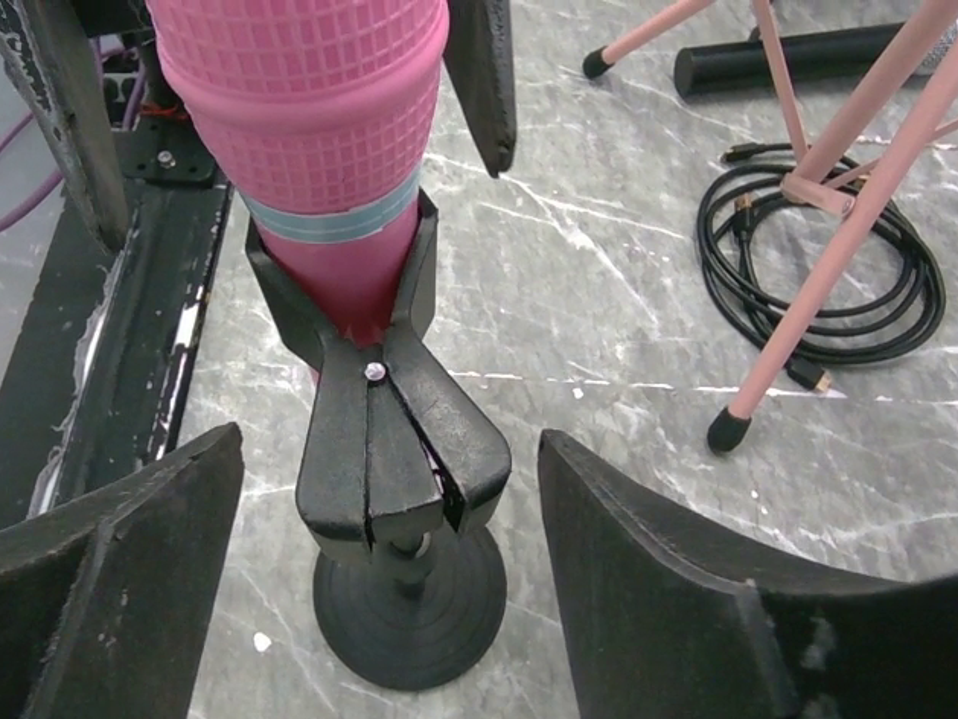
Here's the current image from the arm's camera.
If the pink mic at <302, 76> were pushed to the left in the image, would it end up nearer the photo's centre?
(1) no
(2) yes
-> (1)
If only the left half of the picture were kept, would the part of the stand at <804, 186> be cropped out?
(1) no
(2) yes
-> (2)
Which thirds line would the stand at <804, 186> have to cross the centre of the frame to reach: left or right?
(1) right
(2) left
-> (2)
